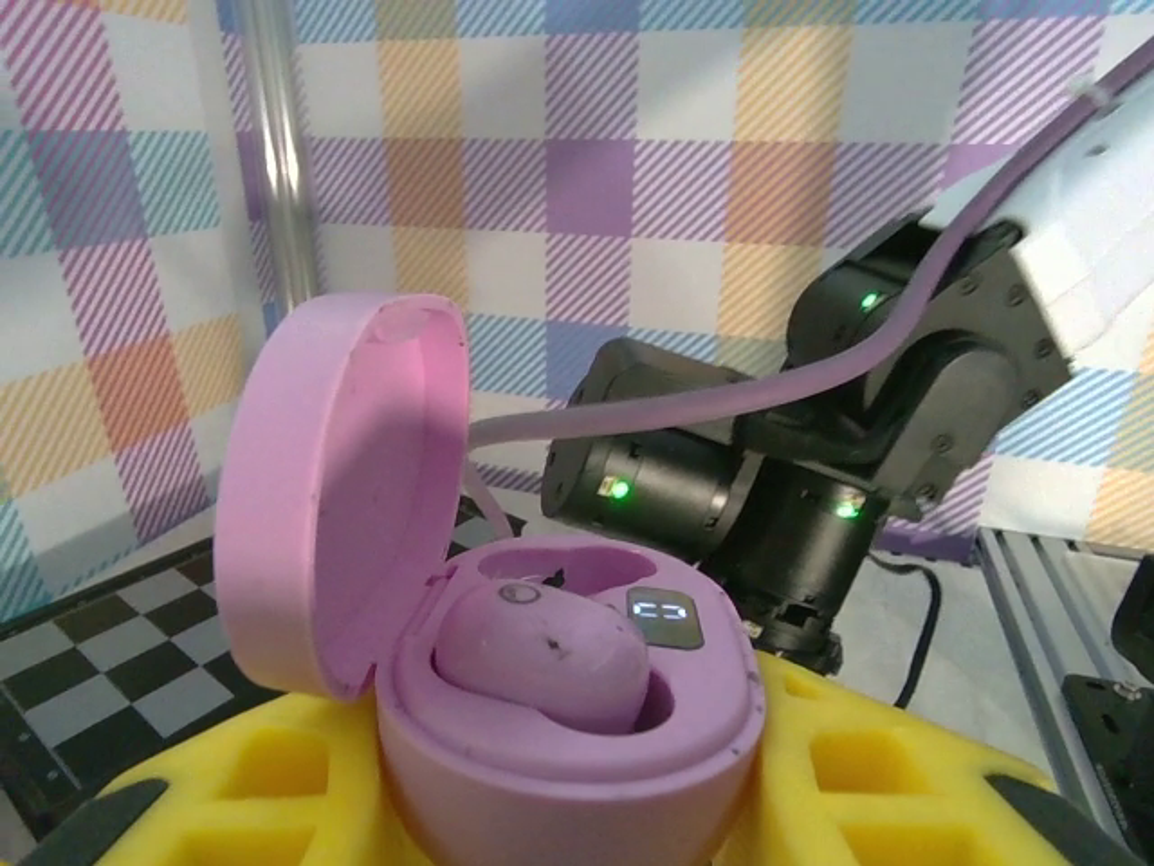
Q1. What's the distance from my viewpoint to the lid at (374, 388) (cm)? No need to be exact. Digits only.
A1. 8

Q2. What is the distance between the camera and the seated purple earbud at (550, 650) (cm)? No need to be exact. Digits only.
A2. 6

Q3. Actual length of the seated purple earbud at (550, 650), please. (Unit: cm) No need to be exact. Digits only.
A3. 2

